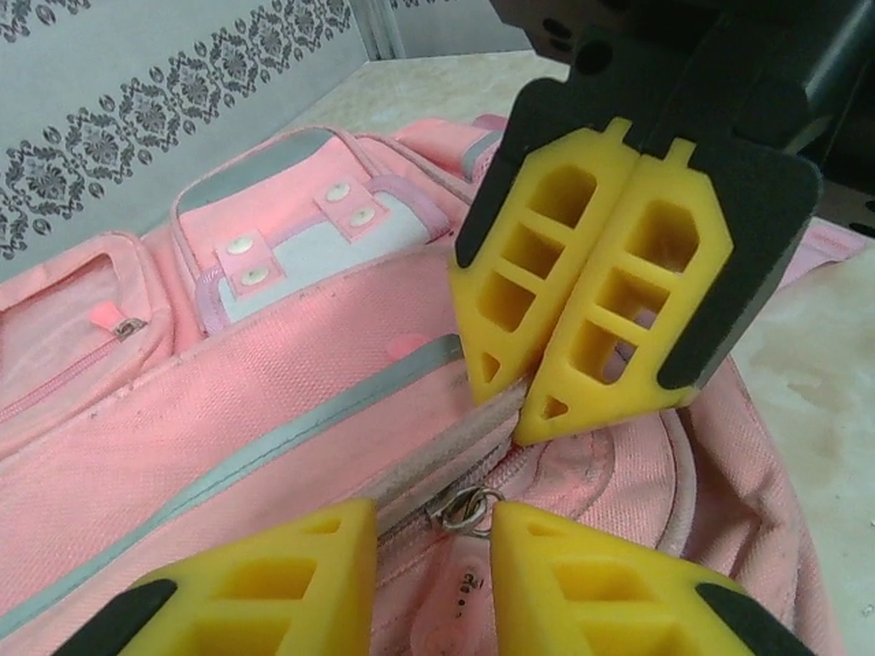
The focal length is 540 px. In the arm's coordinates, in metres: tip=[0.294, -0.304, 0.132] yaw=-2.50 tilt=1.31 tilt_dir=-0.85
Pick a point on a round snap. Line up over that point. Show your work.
Round snap: at (338, 192)
Going straight down, the gripper lands at: (478, 616)
Gap right in the image ≈ -0.064 m
Gap up in the image ≈ 0.222 m
Image right, in the arm's axes = (cos(yaw), sin(yaw)) = (cos(-2.50), sin(-2.50)) = (-0.801, -0.598)
Image up, in the arm's axes = (-sin(yaw), cos(yaw)) = (0.598, -0.801)
Move = gap right × image right + gap up × image up = -0.064 × (-0.801, -0.598) + 0.222 × (0.598, -0.801) = (0.184, -0.140) m
Target = tip + move = (0.294, -0.304) + (0.184, -0.140) = (0.478, -0.444) m
Length of the move = √(0.184² + (-0.140)²) = 0.231 m
Lined up to begin with (within 0.02 m)? 0.231 ≥ 0.02, so no
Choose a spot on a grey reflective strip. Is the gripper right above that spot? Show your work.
Grey reflective strip: at (445, 349)
Going straight down, the gripper lands at: (478, 616)
Gap right in the image ≈ -0.005 m
Gap up in the image ≈ 0.077 m
Image right, in the arm's axes = (cos(yaw), sin(yaw)) = (cos(-2.50), sin(-2.50)) = (-0.801, -0.598)
Image up, in the arm's axes = (-sin(yaw), cos(yaw)) = (0.598, -0.801)
Move = gap right × image right + gap up × image up = -0.005 × (-0.801, -0.598) + 0.077 × (0.598, -0.801) = (0.050, -0.059) m
Target = tip + move = (0.294, -0.304) + (0.050, -0.059) = (0.344, -0.363) m
Length of the move = √(0.050² + (-0.059)²) = 0.077 m
Lined up (within 0.02 m)? 0.077 ≥ 0.02, so no
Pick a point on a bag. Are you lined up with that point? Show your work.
Bag: at (347, 338)
Going straight down, the gripper lands at: (478, 616)
Gap right in the image ≈ -0.042 m
Gap up in the image ≈ 0.098 m
Image right, in the arm's axes = (cos(yaw), sin(yaw)) = (cos(-2.50), sin(-2.50)) = (-0.801, -0.598)
Image up, in the arm's axes = (-sin(yaw), cos(yaw)) = (0.598, -0.801)
Move = gap right × image right + gap up × image up = -0.042 × (-0.801, -0.598) + 0.098 × (0.598, -0.801) = (0.092, -0.053) m
Target = tip + move = (0.294, -0.304) + (0.092, -0.053) = (0.386, -0.357) m
Length of the move = √(0.092² + (-0.053)²) = 0.106 m
Lined up (within 0.02 m)? 0.106 ≥ 0.02, so no
